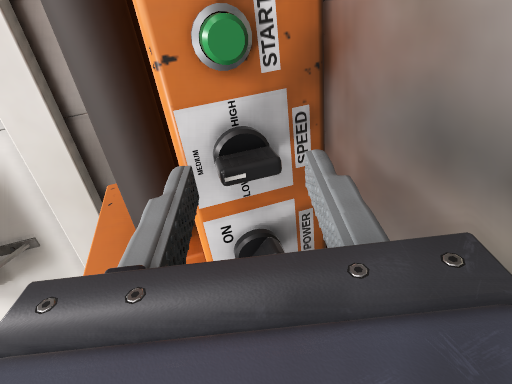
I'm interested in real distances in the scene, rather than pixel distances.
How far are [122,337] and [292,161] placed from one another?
157mm

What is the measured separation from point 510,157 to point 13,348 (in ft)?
0.428

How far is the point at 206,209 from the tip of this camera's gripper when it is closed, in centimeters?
5.3

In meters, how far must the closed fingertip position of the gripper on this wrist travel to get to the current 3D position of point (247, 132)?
0.027

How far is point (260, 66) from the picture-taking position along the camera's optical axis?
0.555 ft

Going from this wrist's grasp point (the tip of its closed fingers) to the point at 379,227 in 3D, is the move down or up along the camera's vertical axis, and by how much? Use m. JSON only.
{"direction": "down", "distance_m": 0.020}

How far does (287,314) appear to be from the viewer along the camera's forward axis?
0.063 m

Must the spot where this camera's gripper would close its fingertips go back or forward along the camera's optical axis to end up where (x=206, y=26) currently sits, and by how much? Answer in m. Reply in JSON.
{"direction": "back", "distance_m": 0.021}

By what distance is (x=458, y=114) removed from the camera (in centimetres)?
10.3

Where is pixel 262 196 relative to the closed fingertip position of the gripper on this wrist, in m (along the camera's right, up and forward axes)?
(0.007, -0.012, 0.047)

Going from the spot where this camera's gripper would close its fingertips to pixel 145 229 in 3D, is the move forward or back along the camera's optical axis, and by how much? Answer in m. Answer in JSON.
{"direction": "back", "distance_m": 0.049}

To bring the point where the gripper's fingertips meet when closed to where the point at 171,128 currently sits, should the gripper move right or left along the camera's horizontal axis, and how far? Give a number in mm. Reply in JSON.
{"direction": "left", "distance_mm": 44}

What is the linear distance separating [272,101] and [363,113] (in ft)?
0.169

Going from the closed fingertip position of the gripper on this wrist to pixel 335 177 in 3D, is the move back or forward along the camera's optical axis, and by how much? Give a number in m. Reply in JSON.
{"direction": "back", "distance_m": 0.034}

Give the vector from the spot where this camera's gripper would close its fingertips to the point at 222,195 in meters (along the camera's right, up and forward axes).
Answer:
(-0.018, -0.011, 0.037)

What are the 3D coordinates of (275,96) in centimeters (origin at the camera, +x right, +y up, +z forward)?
(1.1, 5.4, 17.9)

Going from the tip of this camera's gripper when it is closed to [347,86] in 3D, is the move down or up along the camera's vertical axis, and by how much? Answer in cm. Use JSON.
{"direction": "up", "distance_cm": 4.6}

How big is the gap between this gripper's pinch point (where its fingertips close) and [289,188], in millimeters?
56

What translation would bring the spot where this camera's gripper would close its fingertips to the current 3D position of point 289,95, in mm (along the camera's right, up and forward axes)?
(22, 47, 18)

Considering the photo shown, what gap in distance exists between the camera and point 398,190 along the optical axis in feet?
0.473
